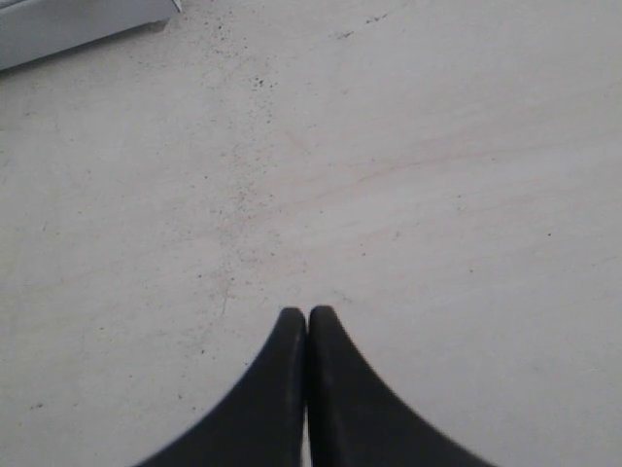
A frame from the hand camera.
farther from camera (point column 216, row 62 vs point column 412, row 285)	point column 216, row 62
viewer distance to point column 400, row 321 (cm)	17.9
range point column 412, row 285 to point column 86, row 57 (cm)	19.4
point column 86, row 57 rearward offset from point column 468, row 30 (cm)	3.4
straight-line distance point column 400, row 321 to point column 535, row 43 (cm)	12.9
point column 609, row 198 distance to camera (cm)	17.9
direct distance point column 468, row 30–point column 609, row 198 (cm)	9.0
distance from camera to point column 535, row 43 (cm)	20.2
